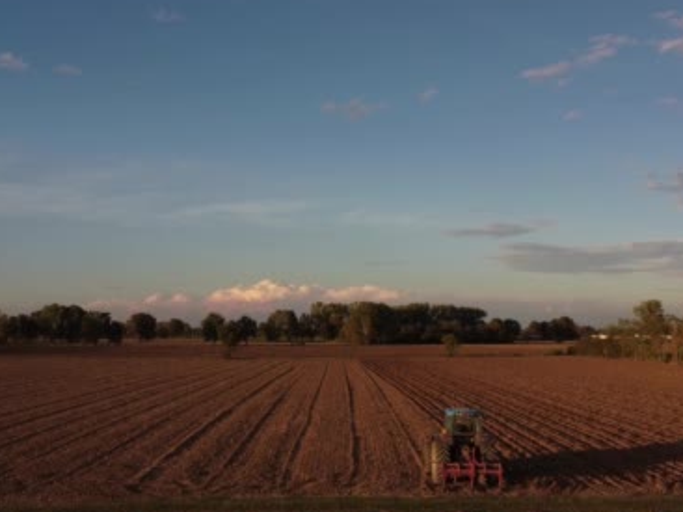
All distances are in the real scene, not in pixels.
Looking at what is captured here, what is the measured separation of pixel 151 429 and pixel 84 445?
405 centimetres

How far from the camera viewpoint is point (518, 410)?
3528 cm

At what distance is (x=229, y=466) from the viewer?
65.6ft

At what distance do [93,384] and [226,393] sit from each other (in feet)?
36.0

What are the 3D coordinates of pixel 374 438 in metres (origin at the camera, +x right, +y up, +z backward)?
(0.95, -5.10, -25.26)

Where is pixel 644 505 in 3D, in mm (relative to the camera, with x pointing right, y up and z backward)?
(5259, -4322, -15477)

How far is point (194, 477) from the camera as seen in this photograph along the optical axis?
18564mm

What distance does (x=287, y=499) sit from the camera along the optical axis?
16.0 meters

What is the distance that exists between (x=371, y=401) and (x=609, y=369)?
144ft

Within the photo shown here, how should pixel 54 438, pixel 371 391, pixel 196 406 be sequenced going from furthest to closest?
pixel 371 391 > pixel 196 406 > pixel 54 438

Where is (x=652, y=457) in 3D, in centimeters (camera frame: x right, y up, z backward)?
(771, -499, -2211)

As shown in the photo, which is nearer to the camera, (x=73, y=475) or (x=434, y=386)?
(x=73, y=475)

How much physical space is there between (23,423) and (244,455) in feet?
33.8

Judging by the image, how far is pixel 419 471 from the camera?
19369 millimetres

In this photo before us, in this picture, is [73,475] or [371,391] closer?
[73,475]

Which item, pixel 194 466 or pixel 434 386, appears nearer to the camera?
pixel 194 466

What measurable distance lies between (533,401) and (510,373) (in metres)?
30.4

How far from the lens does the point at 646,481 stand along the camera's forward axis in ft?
60.2

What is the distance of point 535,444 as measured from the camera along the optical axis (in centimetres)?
2417

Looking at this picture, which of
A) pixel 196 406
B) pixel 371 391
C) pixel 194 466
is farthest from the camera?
pixel 371 391

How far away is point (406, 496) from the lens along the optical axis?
53.8 ft

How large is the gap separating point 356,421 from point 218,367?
157 feet

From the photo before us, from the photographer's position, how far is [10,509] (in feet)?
50.3
